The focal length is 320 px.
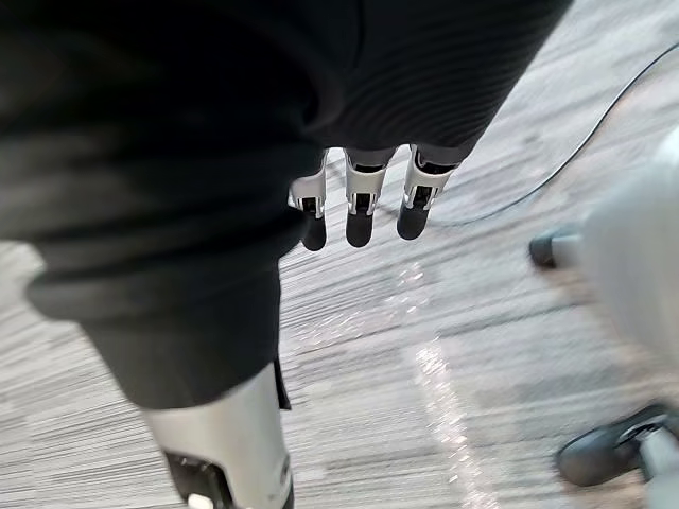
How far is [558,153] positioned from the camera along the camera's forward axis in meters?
0.519

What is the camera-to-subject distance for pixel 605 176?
493mm

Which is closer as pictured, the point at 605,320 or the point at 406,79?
the point at 406,79

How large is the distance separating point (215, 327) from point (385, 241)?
1.858ft

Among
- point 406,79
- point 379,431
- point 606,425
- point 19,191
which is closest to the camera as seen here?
point 19,191

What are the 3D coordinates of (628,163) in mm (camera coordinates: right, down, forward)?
(451, -160, 482)

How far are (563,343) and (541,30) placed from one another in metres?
0.558

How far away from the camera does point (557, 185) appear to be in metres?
0.516

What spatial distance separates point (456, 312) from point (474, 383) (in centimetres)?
11.9

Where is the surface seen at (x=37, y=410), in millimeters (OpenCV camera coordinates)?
(-894, 431, 963)

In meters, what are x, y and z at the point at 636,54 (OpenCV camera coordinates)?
(0.482, -0.341, 0.493)

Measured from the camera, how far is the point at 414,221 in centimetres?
17.0

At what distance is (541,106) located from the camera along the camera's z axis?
535 millimetres

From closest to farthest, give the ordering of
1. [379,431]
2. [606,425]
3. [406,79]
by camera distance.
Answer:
[406,79] → [606,425] → [379,431]

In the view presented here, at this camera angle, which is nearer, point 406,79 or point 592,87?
point 406,79

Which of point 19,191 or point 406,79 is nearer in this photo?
point 19,191

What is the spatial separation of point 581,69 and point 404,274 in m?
0.441

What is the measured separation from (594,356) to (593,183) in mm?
265

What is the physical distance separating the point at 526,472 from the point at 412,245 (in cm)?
40.0

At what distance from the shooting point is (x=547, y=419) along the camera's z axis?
0.492 metres

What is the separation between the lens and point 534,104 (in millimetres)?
540

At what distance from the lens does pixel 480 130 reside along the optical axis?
0.097 m

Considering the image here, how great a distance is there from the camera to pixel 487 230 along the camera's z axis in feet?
1.791
